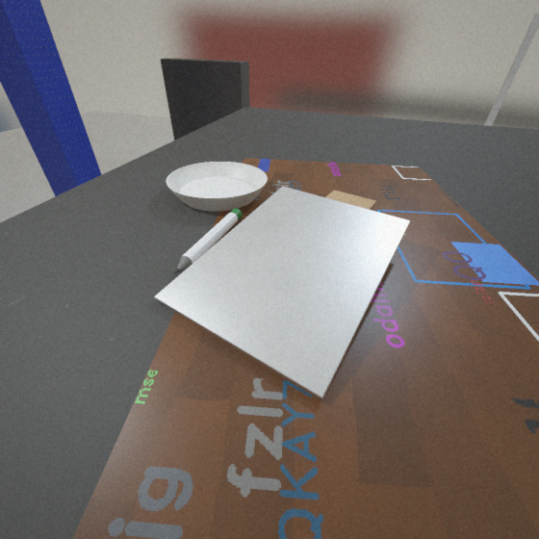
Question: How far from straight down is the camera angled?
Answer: approx. 51 degrees

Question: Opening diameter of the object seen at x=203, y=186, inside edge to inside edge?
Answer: approx. 13.9 cm

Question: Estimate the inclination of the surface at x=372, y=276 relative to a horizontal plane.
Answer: approx. 8 degrees

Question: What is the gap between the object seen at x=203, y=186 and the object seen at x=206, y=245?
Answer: approx. 1.1 cm

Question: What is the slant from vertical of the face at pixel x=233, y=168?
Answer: approx. 31 degrees

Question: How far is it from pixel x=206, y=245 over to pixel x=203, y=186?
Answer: approx. 17.1 cm

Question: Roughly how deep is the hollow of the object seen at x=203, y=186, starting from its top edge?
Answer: approx. 2.0 cm

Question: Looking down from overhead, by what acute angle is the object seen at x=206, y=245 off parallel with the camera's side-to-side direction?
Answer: approx. 69 degrees

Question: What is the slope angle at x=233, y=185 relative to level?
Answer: approx. 0 degrees

